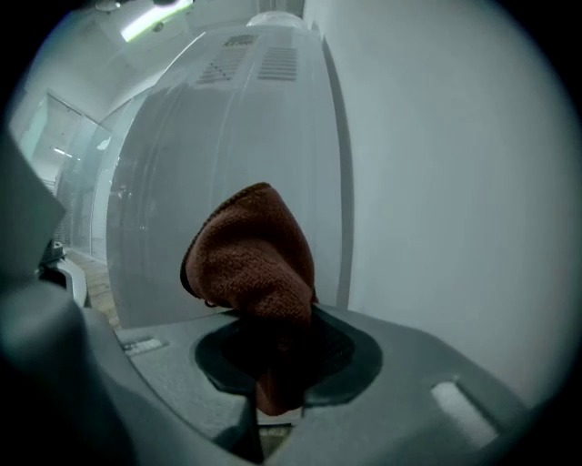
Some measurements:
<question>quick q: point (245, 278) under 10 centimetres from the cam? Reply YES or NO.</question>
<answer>YES</answer>
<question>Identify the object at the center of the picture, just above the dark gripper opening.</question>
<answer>It is a folded, reddish-brown textured cloth.</answer>
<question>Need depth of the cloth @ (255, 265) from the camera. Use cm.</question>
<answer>7.6 centimetres</answer>
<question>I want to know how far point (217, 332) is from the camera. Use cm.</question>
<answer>5.5 centimetres</answer>
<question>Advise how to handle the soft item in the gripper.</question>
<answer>Keep a firm pinch and move it slowly.</answer>
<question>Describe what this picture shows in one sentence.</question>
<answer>A wide-angle view from a gripper shows a reddish-brown cloth held up at its dark jaws, with a large pale grey panel with vents and a plain wall behind it.</answer>
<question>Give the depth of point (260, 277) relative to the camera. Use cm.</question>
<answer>7.3 centimetres</answer>
